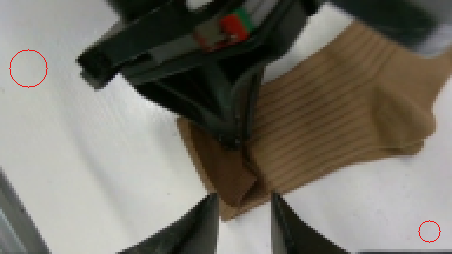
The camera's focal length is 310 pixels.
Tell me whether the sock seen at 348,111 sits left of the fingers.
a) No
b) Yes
a) No

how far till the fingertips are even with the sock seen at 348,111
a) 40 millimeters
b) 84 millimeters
b) 84 millimeters

